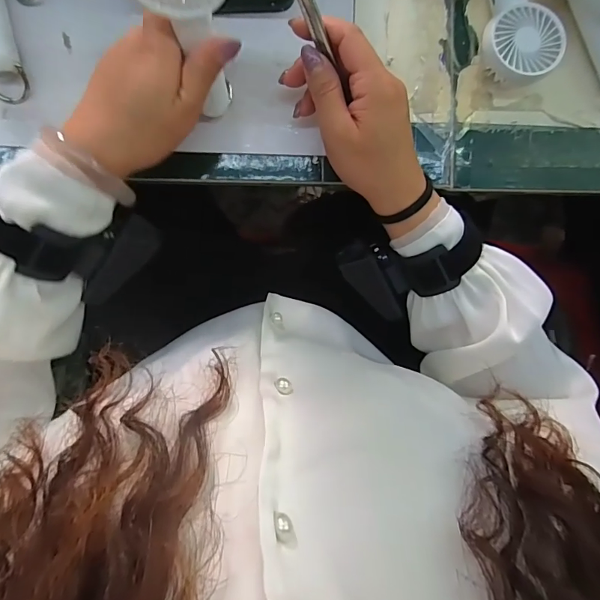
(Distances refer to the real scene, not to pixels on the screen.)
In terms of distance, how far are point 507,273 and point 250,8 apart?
0.902ft

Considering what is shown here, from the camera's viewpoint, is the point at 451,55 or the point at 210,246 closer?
the point at 451,55

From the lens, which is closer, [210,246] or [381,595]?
[381,595]

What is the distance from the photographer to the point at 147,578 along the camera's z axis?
5.47 inches

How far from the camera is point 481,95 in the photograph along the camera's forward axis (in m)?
0.31

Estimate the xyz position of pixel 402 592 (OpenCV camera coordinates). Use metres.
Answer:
(0.040, 0.111, 0.186)

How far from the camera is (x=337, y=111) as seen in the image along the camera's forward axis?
0.828ft

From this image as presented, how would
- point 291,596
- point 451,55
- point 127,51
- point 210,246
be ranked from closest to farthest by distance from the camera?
point 291,596 < point 127,51 < point 451,55 < point 210,246

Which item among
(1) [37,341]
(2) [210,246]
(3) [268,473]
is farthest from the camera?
(2) [210,246]

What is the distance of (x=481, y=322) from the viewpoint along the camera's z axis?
1.008ft

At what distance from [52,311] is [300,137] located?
212mm

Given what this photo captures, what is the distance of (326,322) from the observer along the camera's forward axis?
34.7 centimetres

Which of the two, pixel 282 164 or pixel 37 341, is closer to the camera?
pixel 37 341

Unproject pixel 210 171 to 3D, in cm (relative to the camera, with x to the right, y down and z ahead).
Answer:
(-7.1, -10.3, 31.5)

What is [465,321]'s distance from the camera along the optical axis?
0.31m

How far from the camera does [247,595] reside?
0.17m

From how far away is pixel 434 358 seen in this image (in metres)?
0.36

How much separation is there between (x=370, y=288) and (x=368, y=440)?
0.14 m

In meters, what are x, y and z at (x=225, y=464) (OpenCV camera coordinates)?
(-0.035, 0.074, 0.213)

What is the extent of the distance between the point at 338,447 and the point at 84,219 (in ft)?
0.65

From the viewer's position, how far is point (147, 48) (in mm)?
224

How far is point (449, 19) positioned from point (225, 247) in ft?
1.03

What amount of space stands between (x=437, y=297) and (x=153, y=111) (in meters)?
0.23
